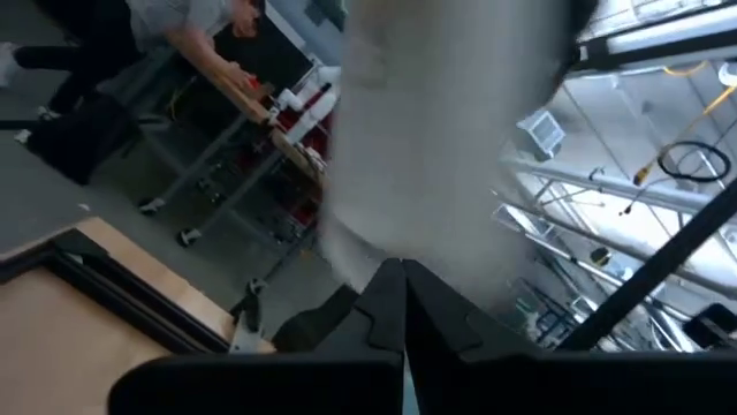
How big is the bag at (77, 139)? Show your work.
Real size ≈ 50.1 cm
Opposite edges: (50, 165), (118, 102)
Size in the image = sqrt((118 - 50)^2 + (165 - 102)^2) = 93 px
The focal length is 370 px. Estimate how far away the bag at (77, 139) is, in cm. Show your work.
Depth = focal length * real size / size in the image = 370 * 50.1 / 93 = 199.3 cm
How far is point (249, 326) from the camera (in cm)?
70.6
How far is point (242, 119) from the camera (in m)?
2.39
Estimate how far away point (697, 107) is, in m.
2.48
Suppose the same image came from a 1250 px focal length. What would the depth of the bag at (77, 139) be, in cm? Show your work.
Depth = focal length * real size / size in the image = 1250 * 50.1 / 93 = 673.4 cm
